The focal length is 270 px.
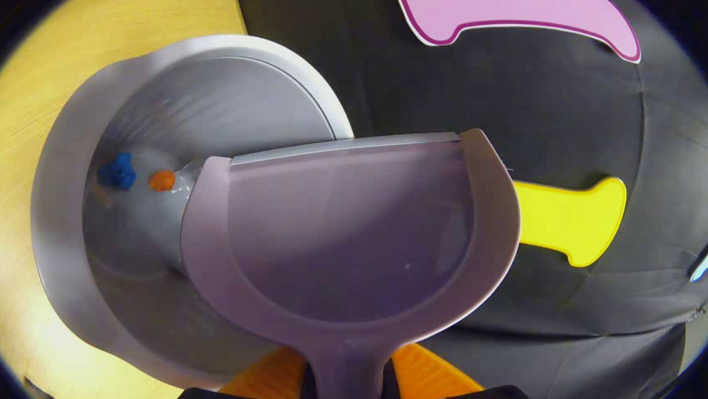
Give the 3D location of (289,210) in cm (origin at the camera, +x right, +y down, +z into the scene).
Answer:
(-4.2, 0.8, 16.7)

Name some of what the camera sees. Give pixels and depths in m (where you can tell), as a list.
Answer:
- small orange scrap (161,180)
- pale lilac plastic dustpan (347,245): 0.157 m
- small blue scrap (117,172)
- light grey ribbed garbage bin (66,261)

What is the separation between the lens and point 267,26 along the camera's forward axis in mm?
348

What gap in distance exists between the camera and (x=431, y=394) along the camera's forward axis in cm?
6.6

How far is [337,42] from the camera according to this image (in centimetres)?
34.6

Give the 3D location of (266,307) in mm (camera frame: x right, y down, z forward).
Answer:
(-49, 68, 132)

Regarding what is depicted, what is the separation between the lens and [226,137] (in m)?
0.181

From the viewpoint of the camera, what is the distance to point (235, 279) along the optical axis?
0.462 ft

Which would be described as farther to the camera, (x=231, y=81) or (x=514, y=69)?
(x=514, y=69)

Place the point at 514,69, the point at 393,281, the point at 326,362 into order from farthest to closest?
the point at 514,69
the point at 393,281
the point at 326,362

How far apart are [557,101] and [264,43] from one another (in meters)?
0.354

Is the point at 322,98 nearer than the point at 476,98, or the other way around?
the point at 322,98

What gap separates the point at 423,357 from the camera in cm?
9.5

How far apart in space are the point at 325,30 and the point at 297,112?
28.1 centimetres

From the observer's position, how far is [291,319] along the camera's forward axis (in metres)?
0.128

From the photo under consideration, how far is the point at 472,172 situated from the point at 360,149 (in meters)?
0.079

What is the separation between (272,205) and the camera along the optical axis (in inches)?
6.62

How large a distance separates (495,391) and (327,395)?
6.2cm
